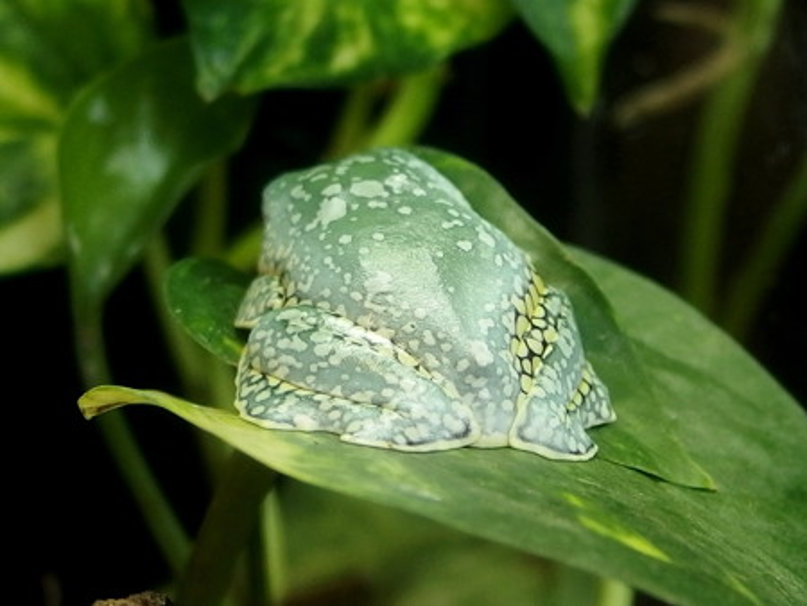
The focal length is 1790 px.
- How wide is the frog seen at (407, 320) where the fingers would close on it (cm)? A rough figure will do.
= 3
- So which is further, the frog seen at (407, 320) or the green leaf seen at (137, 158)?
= green leaf
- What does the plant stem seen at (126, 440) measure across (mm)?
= 4
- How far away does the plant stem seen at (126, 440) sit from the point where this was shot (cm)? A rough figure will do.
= 28
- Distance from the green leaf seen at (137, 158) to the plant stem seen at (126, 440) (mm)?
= 45
